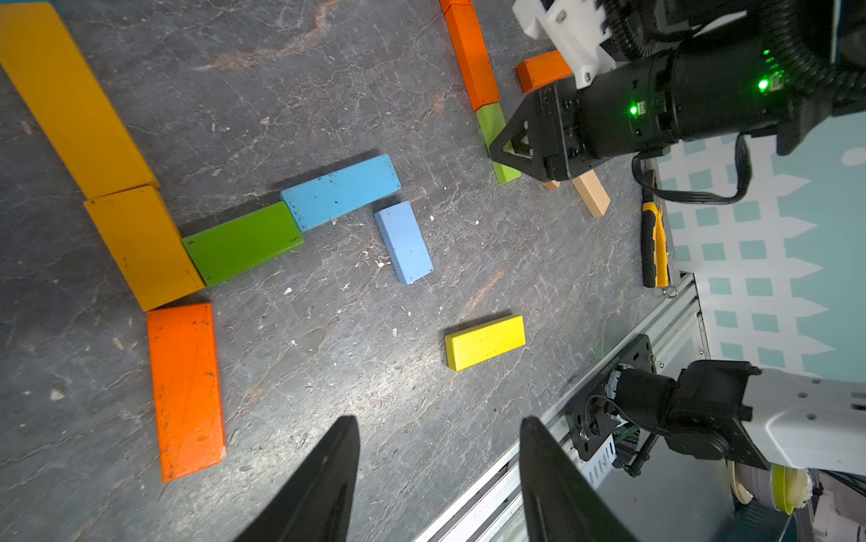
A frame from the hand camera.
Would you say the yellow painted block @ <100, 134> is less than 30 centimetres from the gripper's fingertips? Yep
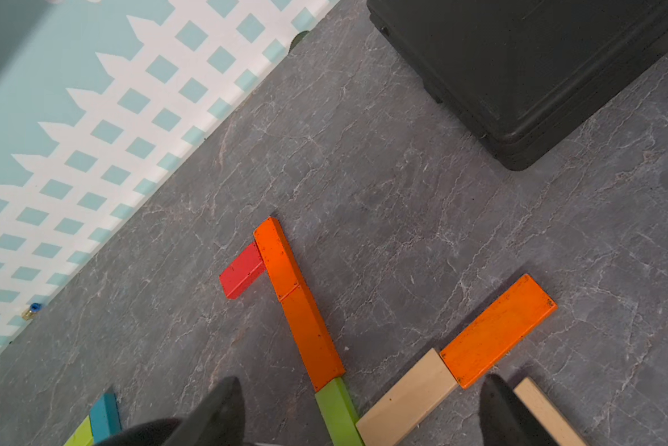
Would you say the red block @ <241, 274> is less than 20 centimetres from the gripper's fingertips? Nope
